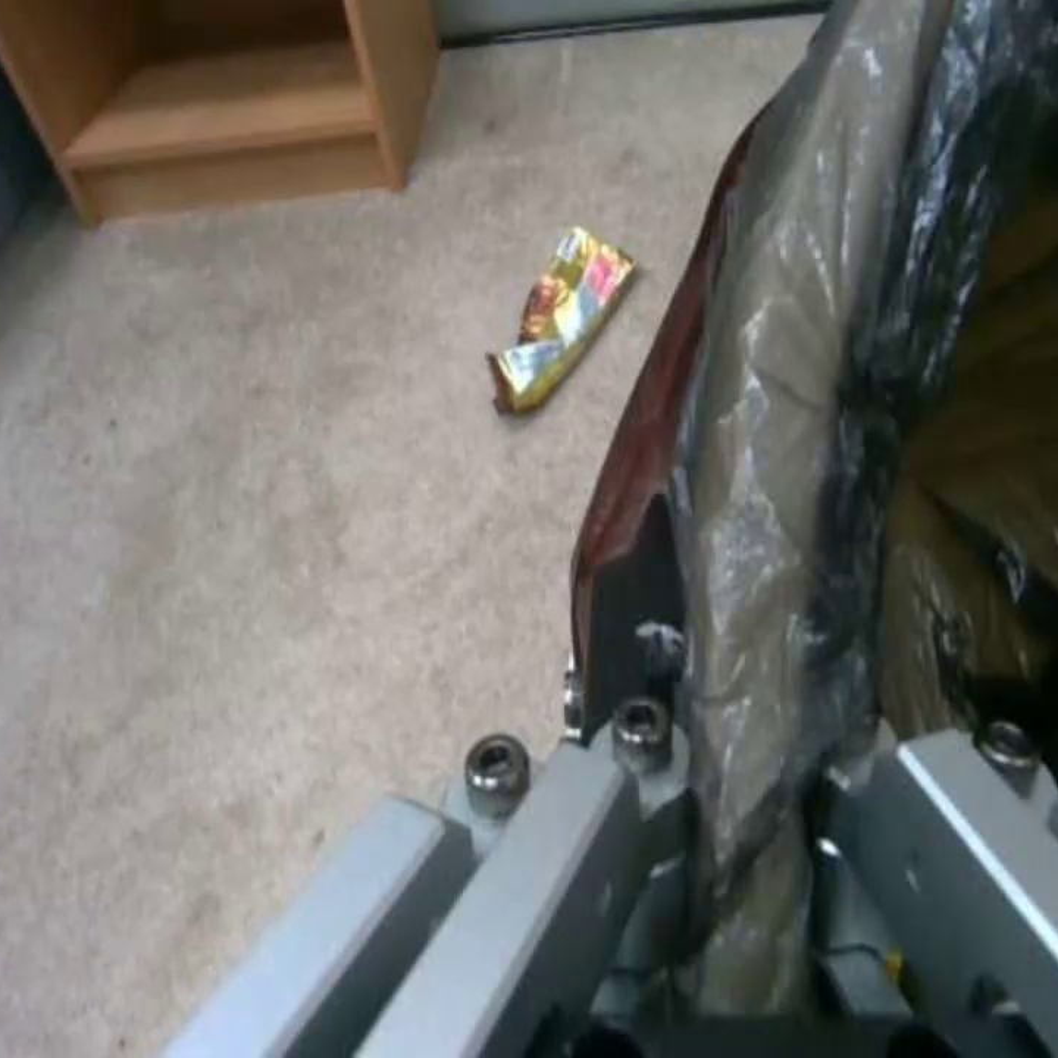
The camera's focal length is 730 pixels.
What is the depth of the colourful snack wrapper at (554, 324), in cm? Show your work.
Physical span ~ 18.4 cm
Opposite edges: (498, 410), (607, 244)
Span in pixels = sqrt((607 - 498)**2 + (410 - 244)**2) = 199 px
Distance from the camera = focal length * physical span / span in pixels = 730 * 18.4 / 199 = 67.5 cm
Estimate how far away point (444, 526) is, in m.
0.569
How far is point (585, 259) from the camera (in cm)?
69.6
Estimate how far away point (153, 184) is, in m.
0.851
